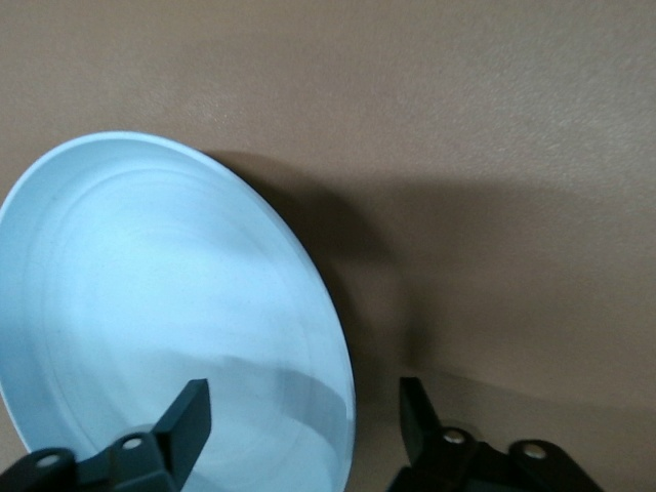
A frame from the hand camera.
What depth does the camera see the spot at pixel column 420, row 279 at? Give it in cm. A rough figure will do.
Approx. 15 cm.

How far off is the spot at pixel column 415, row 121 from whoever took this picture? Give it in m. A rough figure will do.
Approx. 0.14 m.

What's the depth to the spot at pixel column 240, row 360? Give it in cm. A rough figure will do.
Approx. 19 cm.

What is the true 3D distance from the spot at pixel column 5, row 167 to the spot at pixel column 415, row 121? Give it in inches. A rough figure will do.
Approx. 9 in.

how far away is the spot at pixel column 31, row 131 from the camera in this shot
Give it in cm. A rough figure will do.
Approx. 21 cm.

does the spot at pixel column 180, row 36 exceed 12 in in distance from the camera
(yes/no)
No.

